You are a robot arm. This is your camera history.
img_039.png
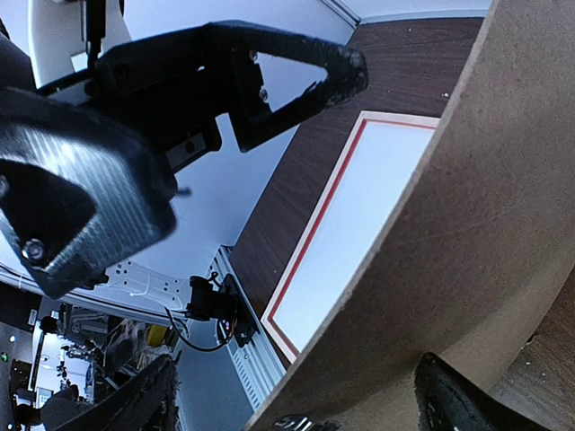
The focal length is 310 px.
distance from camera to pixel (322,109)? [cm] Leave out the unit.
11.2
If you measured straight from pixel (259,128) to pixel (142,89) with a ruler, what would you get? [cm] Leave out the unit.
5.6
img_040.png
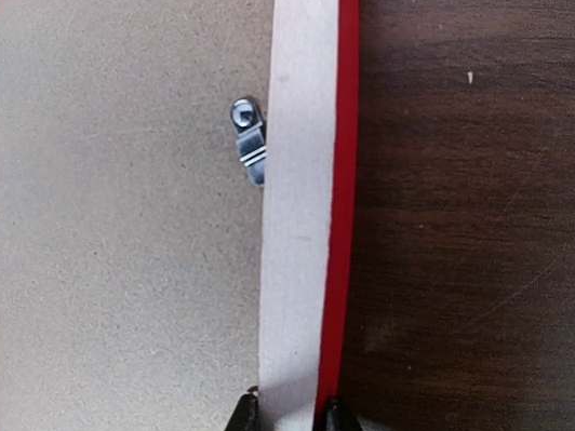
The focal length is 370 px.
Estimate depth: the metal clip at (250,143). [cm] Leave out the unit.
9.0
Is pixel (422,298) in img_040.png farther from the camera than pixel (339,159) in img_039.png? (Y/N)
N.
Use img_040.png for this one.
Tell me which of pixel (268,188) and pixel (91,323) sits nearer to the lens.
pixel (268,188)
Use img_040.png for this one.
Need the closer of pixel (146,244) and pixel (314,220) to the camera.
pixel (314,220)
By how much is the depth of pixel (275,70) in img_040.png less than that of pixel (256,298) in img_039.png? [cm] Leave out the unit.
55.4
